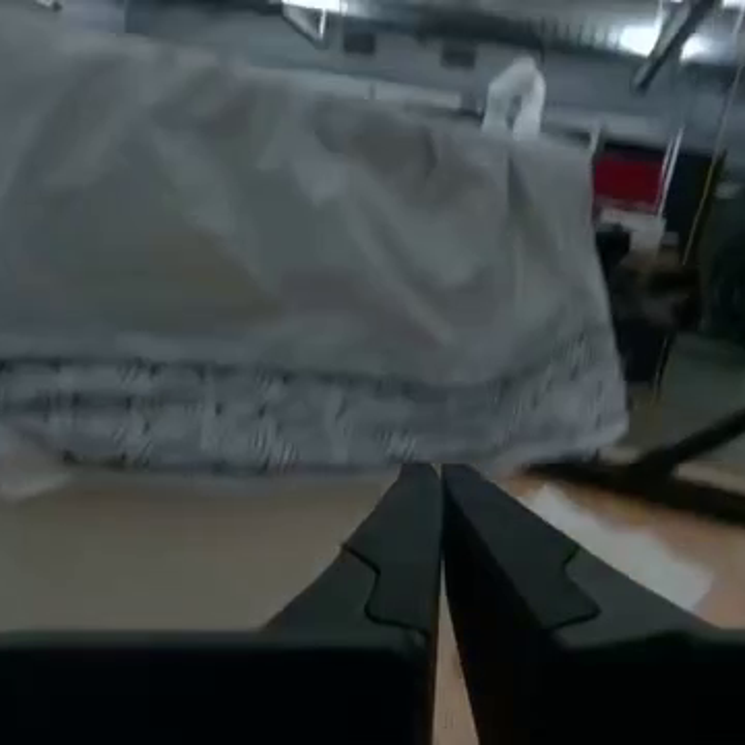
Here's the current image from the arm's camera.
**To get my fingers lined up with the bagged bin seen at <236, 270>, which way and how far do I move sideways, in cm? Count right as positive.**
-5.5

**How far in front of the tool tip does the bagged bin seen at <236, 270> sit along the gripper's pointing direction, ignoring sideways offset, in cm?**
10.3

